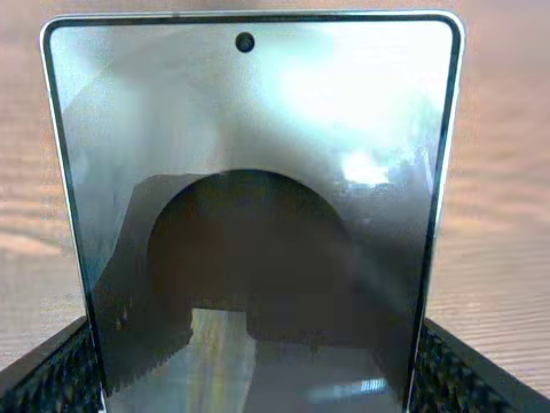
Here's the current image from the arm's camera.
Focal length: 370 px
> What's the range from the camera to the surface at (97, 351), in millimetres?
About 85 mm.
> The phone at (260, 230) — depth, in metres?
About 0.084 m.
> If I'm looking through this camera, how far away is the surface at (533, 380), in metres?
About 0.283 m.
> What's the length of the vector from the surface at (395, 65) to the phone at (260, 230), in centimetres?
About 4.4 cm.
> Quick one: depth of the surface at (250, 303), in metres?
About 0.089 m.
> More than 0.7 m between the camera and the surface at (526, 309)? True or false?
False.
